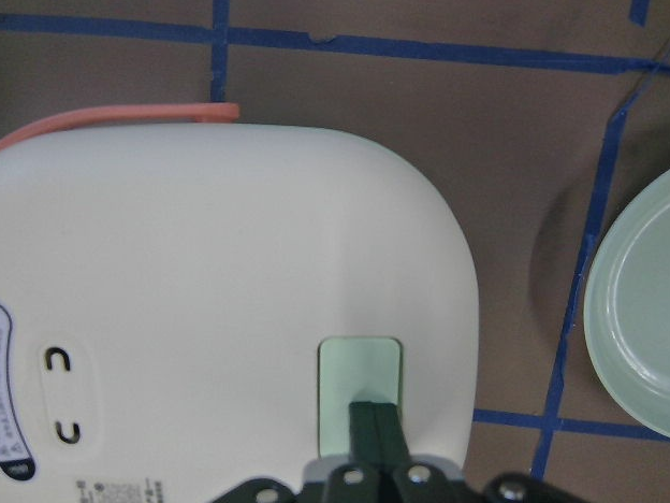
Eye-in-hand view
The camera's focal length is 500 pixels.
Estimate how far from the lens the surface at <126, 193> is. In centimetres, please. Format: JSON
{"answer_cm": 14.4}
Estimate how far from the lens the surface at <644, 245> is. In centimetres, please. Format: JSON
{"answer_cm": 30.1}
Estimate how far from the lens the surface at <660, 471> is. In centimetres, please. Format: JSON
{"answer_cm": 35.1}
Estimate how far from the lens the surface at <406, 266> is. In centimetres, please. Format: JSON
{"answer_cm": 14.5}
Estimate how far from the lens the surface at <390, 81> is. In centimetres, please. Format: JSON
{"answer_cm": 30.2}
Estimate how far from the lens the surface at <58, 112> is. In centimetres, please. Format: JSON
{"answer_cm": 32.3}
